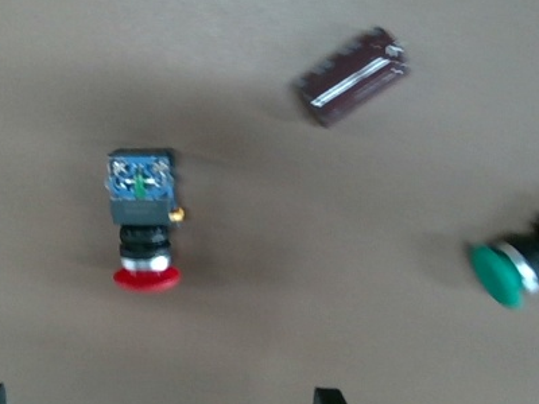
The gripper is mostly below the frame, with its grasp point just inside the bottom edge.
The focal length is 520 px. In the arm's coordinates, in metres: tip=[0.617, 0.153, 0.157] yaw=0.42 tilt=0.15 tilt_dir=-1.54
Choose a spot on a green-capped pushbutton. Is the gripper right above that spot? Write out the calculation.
Green-capped pushbutton: pixel (499, 275)
Spot straight below the gripper: (193, 242)
Offset right in the picture ≈ 0.171 m
Offset up in the picture ≈ -0.011 m
Picture right, in the arm's axes = (cos(yaw), sin(yaw)) = (cos(0.42), sin(0.42)) = (0.913, 0.408)
Picture up, in the arm's axes = (-sin(yaw), cos(yaw)) = (-0.408, 0.913)
Move = offset right · picture right + offset up · picture up = 0.171 · (0.913, 0.408) + (-0.011) · (-0.408, 0.913) = (0.161, 0.060) m
Target = tip + move = (0.617, 0.153) + (0.161, 0.060) = (0.778, 0.213) m
Length of the move = √(0.161² + 0.060²) = 0.172 m
Lined up (within 0.02 m)? 0.172 ≥ 0.02, so no
